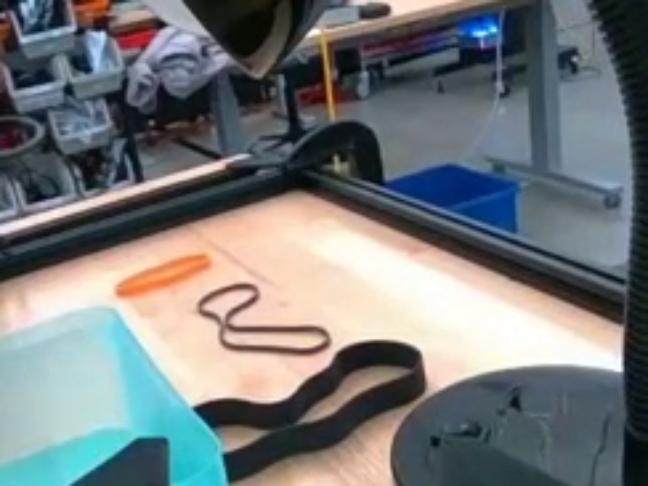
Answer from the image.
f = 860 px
The camera sees point (489, 455) at a depth of 4 inches.
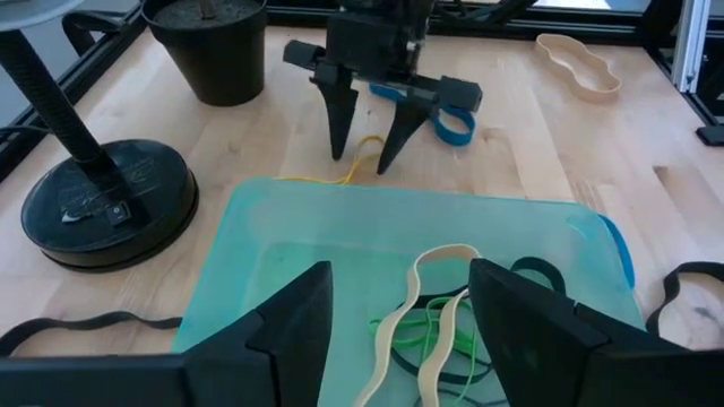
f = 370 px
The camera sees point (164, 251) at a depth of 12 inches.
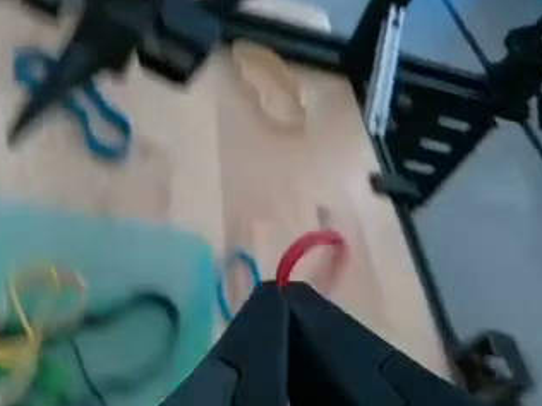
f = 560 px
The camera sees point (453, 283) at a depth of 77 inches.
